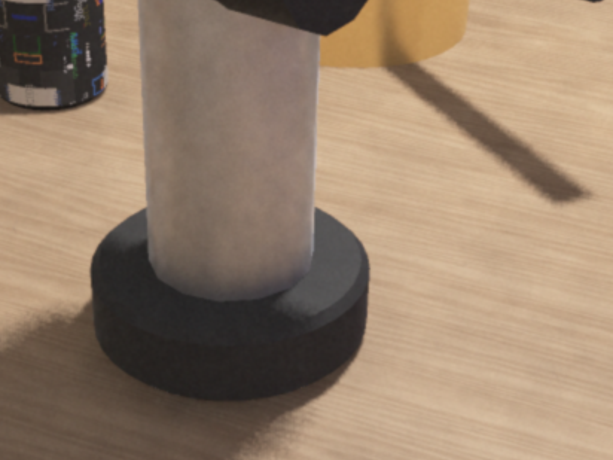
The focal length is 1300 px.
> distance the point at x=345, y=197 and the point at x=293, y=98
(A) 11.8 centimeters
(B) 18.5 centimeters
(B)
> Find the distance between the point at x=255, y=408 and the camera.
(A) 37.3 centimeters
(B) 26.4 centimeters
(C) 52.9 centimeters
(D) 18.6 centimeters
(C)
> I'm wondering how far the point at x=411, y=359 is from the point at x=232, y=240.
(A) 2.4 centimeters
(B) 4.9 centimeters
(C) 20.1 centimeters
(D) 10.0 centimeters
(D)
